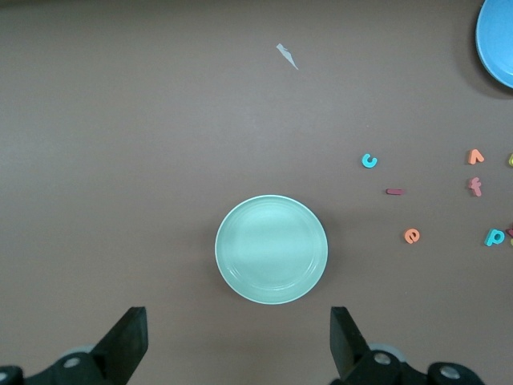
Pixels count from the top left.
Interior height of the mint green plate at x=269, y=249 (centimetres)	1.9
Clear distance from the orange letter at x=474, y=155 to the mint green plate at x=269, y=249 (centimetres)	27.4
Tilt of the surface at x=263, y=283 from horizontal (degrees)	16
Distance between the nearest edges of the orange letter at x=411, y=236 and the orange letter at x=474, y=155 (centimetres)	14.3
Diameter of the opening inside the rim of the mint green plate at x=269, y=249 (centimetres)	18.5
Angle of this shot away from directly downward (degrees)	6
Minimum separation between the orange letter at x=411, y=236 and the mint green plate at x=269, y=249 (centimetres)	13.9
